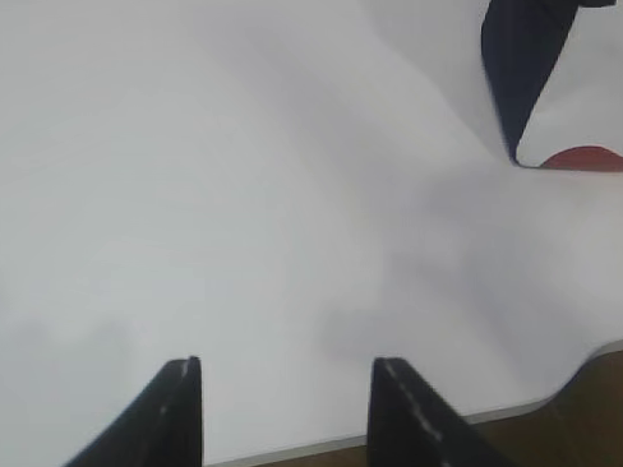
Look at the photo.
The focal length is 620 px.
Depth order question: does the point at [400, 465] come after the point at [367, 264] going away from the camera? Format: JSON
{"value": false}
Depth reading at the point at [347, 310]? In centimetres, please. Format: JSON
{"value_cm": 29}
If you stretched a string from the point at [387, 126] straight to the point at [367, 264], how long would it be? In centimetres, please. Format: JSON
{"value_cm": 10}
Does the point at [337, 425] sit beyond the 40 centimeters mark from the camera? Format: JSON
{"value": false}
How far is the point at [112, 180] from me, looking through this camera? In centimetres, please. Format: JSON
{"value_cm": 33}
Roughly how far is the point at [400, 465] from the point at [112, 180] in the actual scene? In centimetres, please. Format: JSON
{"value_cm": 27}
